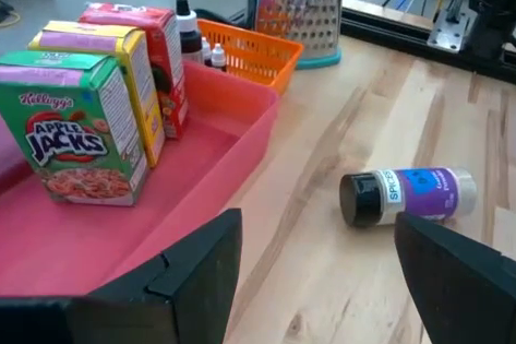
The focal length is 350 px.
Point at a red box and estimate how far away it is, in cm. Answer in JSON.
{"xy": [155, 19], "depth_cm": 29.9}
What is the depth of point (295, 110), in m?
0.433
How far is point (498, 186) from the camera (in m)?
0.369
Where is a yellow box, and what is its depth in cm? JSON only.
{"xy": [70, 37], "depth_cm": 25.6}
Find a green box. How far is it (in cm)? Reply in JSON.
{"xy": [58, 92], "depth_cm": 22.7}
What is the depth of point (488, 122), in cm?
45.1
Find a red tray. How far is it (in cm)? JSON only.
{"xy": [34, 246], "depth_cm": 27.3}
